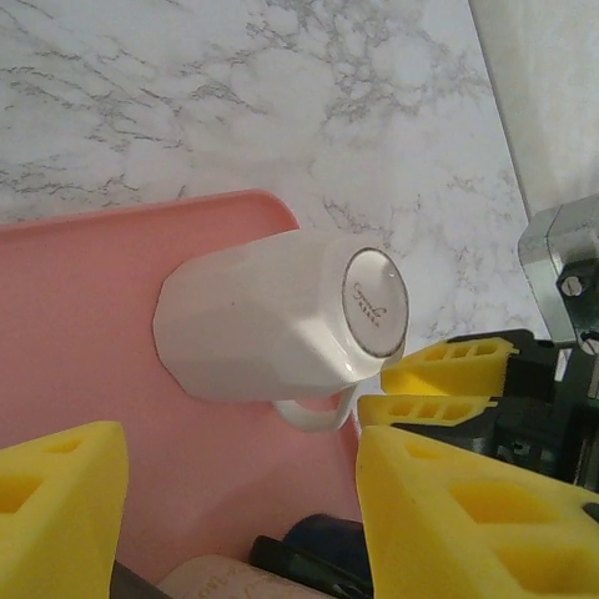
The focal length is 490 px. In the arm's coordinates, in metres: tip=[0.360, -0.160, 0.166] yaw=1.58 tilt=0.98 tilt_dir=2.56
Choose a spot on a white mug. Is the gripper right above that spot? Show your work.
White mug: pixel (288, 317)
Where the gripper would land: (18, 429)
Offset right in the picture ≈ 0.066 m
Offset up in the picture ≈ 0.044 m
Picture right, in the arm's axes = (cos(yaw), sin(yaw)) = (cos(1.58), sin(1.58)) = (-0.009, 1.000)
Picture up, in the arm's axes = (-sin(yaw), cos(yaw)) = (-1.000, -0.009)
Move = offset right × picture right + offset up × picture up = 0.066 × (-0.009, 1.000) + 0.044 × (-1.000, -0.009) = (-0.045, 0.066) m
Goal = tip + move = (0.360, -0.160) + (-0.045, 0.066) = (0.315, -0.094) m
Length of the move = √((-0.045)² + 0.066²) = 0.080 m
Lined up (within 0.02 m)? 0.080 ≥ 0.02, so no
